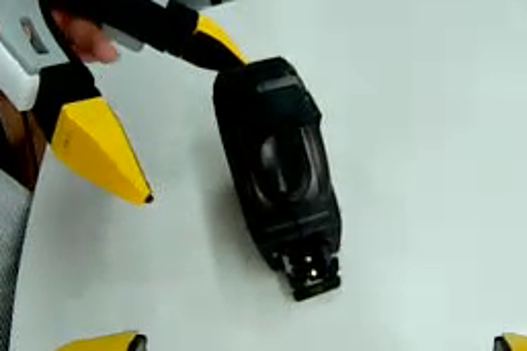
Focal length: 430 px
Q1. How long is the tape measure at pixel column 281, row 167 in reality? Give it in mm. Digits only.
A1. 121

Q2. For this image, determine the depth of the tape measure at pixel column 281, row 167. Give it in mm. Digits only.
A2. 195

